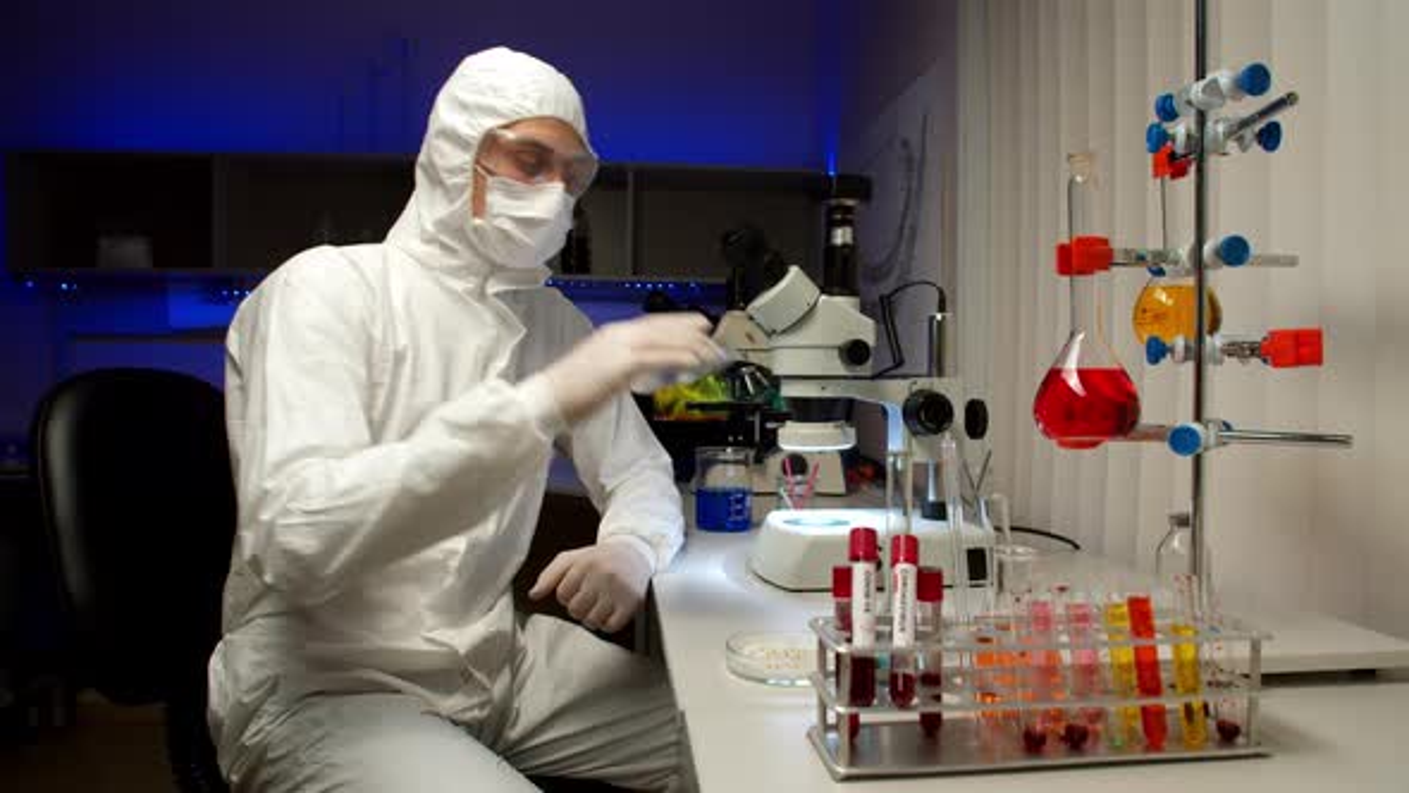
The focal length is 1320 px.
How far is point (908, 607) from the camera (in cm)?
83.7
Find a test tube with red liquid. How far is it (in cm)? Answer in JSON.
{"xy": [863, 615], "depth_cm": 83.0}
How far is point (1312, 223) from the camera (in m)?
1.14
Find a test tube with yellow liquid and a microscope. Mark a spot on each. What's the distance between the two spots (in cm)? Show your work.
Test tube with yellow liquid: at (1190, 665), depth ≈ 84.0 cm
Microscope: at (820, 423), depth ≈ 133.5 cm
Offset across the image ≈ 23.9 cm
Depth offset = 133.5 − 84.0 = 49.5 cm
Straight-line distance = √(offset across the image² + depth offset²) = √(23.9² + 49.5²) = 55.0 cm
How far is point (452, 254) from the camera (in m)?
1.33
